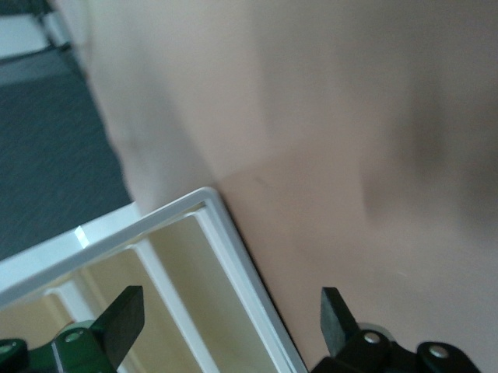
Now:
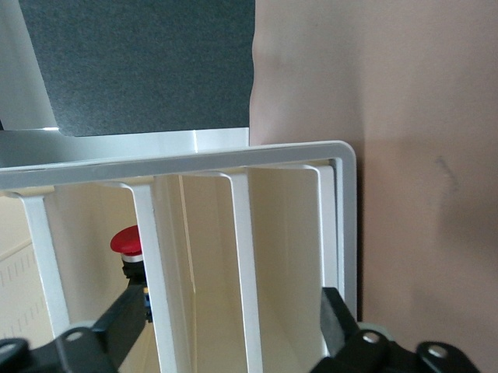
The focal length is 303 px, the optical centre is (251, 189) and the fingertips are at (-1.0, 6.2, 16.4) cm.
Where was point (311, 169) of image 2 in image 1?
[192, 215]
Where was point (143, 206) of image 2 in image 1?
[73, 299]
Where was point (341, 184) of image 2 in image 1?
[216, 215]
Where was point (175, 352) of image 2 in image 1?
out of view
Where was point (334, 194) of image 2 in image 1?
[215, 224]
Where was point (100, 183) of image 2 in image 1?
[22, 301]
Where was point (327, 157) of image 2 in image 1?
[199, 201]
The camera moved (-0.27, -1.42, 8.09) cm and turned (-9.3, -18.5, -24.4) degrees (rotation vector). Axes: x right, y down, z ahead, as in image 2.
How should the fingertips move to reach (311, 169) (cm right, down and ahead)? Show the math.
Same point in image 1: (192, 215)
Lens distortion: small
Corrected for the turn = (192, 215) rotated by (9.3, 18.5, 24.4) degrees = (293, 161)
Parallax in x = 293 − 311 = -18 px
Pixels from centre = 293 − 251 = 42 px
Depth = (focal length × move right − pixels from centre × move ahead) ÷ parallax = (303 × (-0.27) − 42 × 8.09) ÷ (-18) = (-81.81 − 339.78) ÷ (-18) = -421.59 ÷ (-18) = 23.4 cm
Right of the camera = (x − centre x) × depth ÷ focal length = (311 − 251) × 23.4 ÷ 303 = 4.6 cm
Down from the camera = (y − centre y) × depth ÷ focal length = (169 − 189) × 23.4 ÷ 303 = -1.5 cm
Offset = (right, down, depth) − fingertips = (4.6, -1.5, 23.4) − (-1.0, 6.2, 16.4) = (5.6, -7.7, 7.0) cm
Would the fingertips close on that exact spot? no
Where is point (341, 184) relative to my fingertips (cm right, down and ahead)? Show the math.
Same point in image 1: (216, 215)
Lens distortion: small
Corrected for the turn = (216, 215) rotated by (9.3, 18.5, 24.4) degrees = (315, 171)
Parallax in x = 315 − 341 = -26 px
Pixels from centre = 315 − 251 = 64 px
Depth = (focal length × move right − pixels from centre × move ahead) ÷ parallax = (303 × (-0.27) − 64 × 8.09) ÷ (-26) = (-81.81 − 517.76) ÷ (-26) = -599.57 ÷ (-26) = 23.1 cm
Right of the camera = (x − centre x) × depth ÷ focal length = (341 − 251) × 23.1 ÷ 303 = 6.9 cm
Down from the camera = (y − centre y) × depth ÷ focal length = (184 − 189) × 23.1 ÷ 303 = -0.4 cm
Offset = (right, down, depth) − fingertips = (6.9, -0.4, 23.1) − (-1.0, 6.2, 16.4) = (7.9, -6.6, 6.7) cm
Would the fingertips close on that exact spot? no
